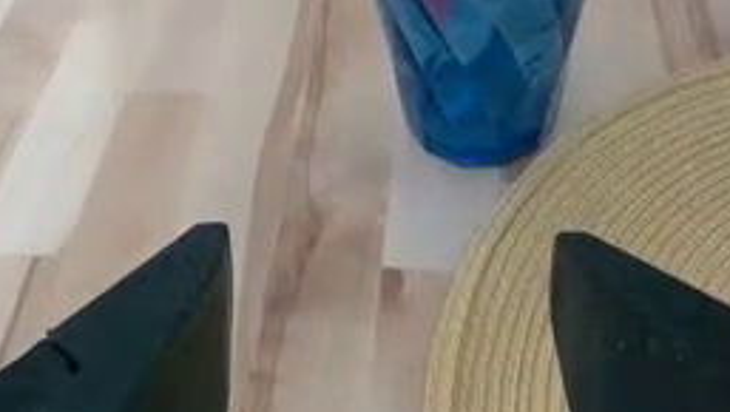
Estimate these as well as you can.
point (492, 331) observed depth (centimeters): 33.7
estimated 3D distance, point (705, 365) to point (606, 180) (centimeters): 31.0
camera range to point (606, 180) (centimeters): 37.6
distance between point (467, 123) and point (617, 177) (centimeters): 6.5
point (427, 78) camera range (centimeters): 35.2
distance point (427, 78) to point (492, 331) (centimeters): 9.7
